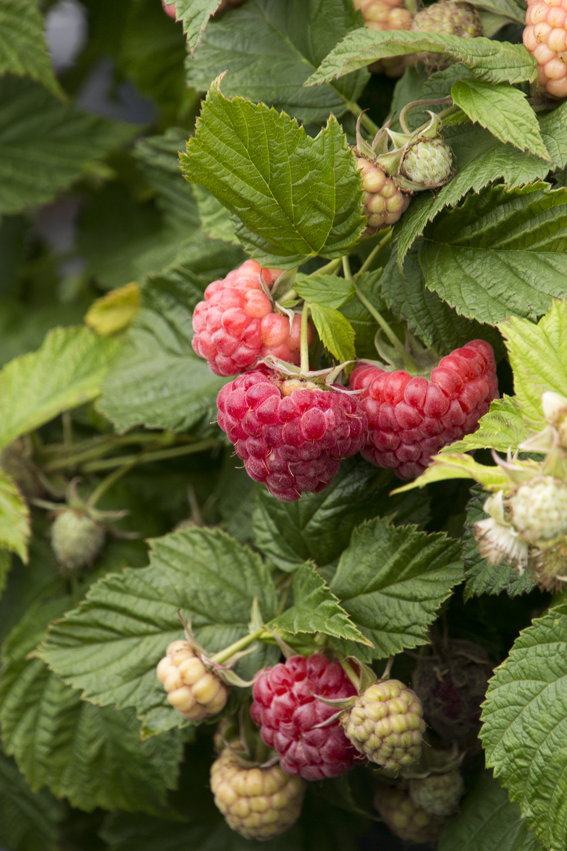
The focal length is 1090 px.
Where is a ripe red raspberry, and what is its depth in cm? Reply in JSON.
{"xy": [290, 430], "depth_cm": 16.0}
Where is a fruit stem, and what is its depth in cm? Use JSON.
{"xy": [304, 339], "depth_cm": 16.9}
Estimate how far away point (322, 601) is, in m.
0.185
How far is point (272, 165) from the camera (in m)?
0.172
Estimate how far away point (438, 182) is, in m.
0.172
